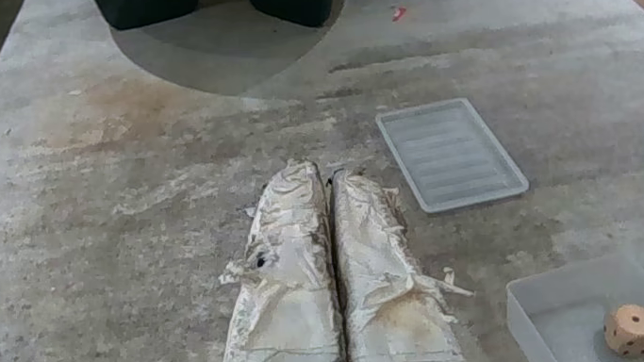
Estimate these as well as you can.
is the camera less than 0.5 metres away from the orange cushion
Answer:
no orange cushion in view
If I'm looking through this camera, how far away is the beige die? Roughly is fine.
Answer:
0.8 metres
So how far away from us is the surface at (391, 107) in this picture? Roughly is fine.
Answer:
1.2 metres
